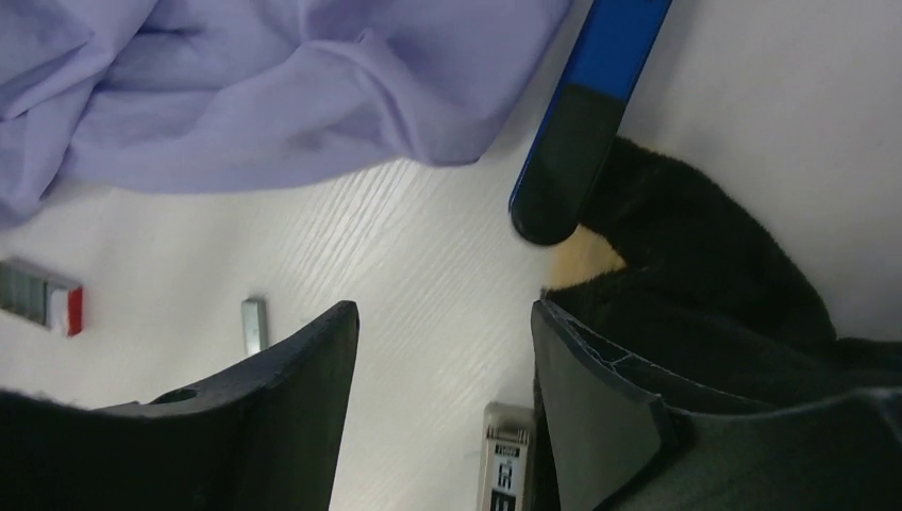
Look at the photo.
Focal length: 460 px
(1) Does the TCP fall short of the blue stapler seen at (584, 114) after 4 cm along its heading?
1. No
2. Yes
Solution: 2. Yes
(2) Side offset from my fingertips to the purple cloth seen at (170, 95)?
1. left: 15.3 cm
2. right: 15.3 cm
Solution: 1. left: 15.3 cm
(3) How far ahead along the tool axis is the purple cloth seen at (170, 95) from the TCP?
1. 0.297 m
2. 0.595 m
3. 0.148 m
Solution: 3. 0.148 m
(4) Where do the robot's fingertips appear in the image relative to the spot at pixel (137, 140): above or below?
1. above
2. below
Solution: 2. below
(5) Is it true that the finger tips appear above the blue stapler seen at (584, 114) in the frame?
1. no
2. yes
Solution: 1. no
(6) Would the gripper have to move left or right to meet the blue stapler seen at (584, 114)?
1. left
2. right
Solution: 2. right
